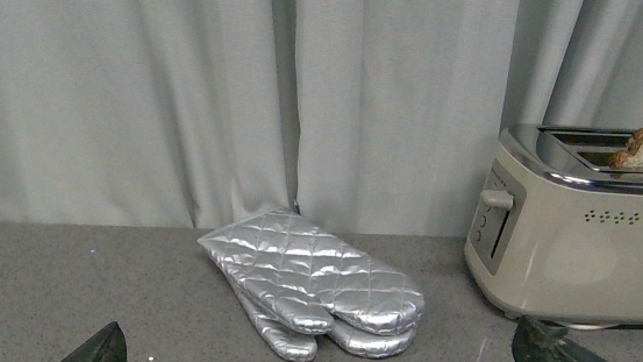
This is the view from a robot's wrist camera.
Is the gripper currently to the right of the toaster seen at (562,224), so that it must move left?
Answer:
no
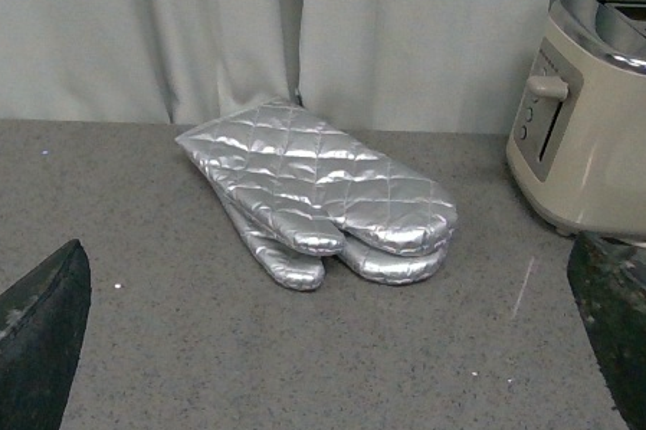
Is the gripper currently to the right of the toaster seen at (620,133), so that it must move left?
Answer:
no
